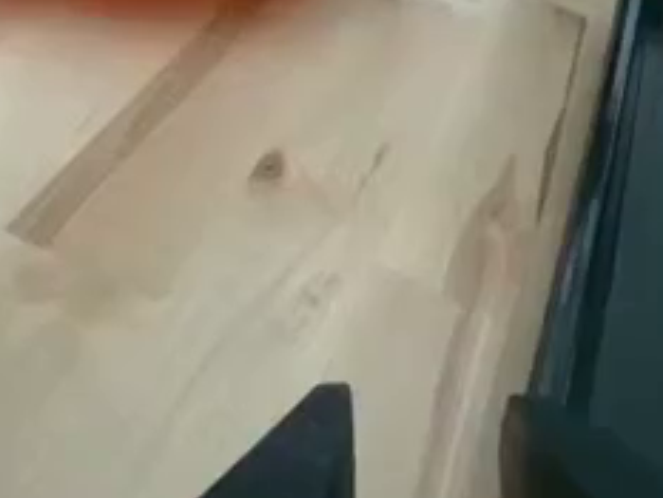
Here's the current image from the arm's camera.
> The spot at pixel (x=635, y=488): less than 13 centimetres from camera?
yes
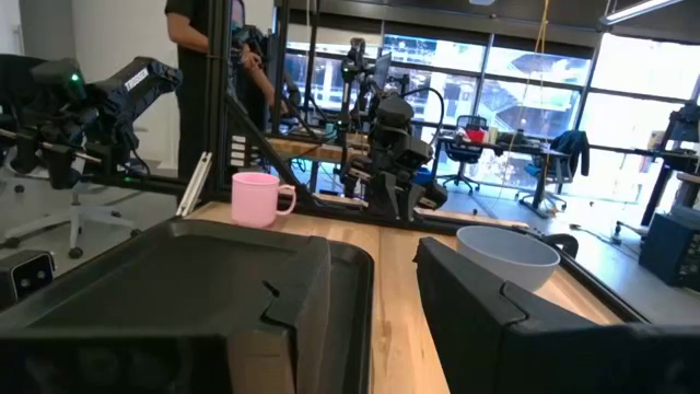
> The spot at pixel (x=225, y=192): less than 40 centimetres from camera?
no
